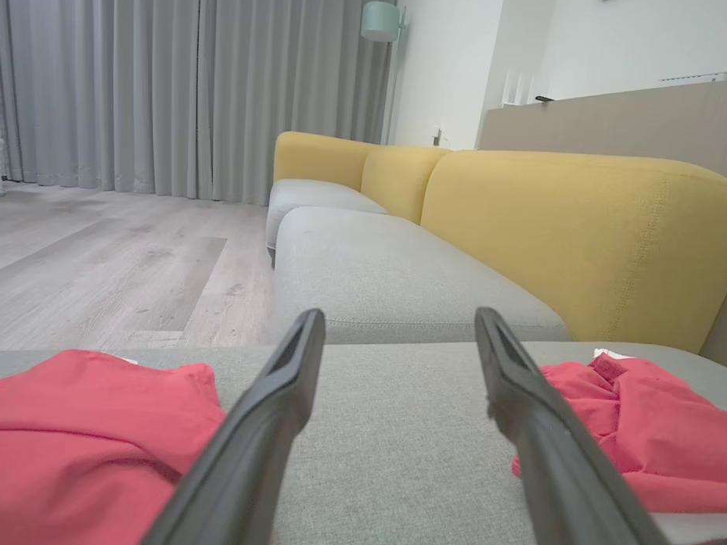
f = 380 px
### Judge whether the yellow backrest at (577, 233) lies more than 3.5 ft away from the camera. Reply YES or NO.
NO

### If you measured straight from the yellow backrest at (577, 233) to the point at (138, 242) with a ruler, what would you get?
That's roughly 6.5 ft.

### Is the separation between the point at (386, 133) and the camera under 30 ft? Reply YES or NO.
YES

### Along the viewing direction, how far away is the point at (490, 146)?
5.8 ft from the camera.

